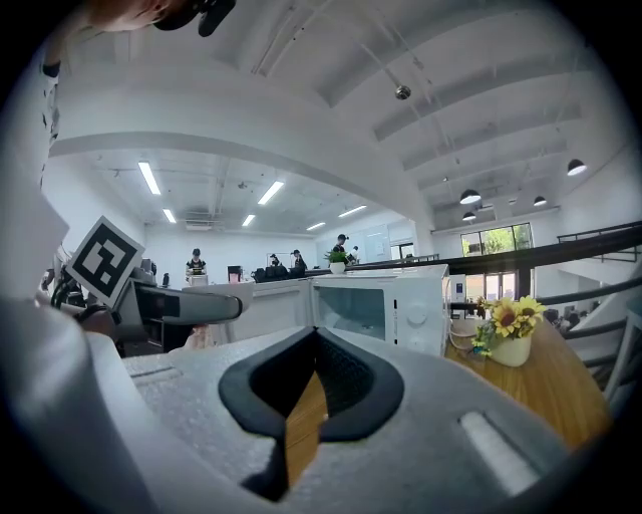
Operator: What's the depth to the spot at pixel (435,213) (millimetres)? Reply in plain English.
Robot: From the lens, the spot at pixel (435,213) is about 4902 mm away.
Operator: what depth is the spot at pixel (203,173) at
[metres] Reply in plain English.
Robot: The spot at pixel (203,173) has a depth from the camera of 2.792 m.
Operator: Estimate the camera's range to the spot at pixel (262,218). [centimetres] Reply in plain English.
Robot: In this image, the depth of the spot at pixel (262,218) is roughly 543.6 cm.
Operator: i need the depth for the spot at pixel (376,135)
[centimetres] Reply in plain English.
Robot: Relative to the camera, the spot at pixel (376,135) sits at a depth of 267.9 cm.
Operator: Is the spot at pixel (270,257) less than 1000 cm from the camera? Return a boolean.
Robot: true
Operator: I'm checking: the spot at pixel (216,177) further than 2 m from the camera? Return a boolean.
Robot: true
